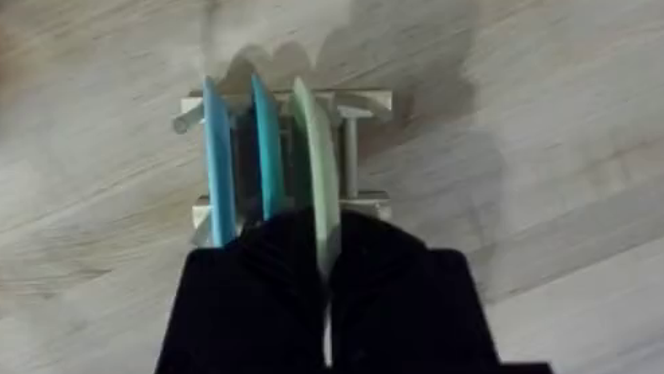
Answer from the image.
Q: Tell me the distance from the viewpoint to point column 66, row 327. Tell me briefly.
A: It's about 343 millimetres away.
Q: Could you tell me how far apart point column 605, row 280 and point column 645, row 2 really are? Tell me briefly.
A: I'd say 186 millimetres.
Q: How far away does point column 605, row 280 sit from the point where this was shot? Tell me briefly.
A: That's 353 millimetres.
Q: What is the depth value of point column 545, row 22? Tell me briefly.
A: About 303 millimetres.
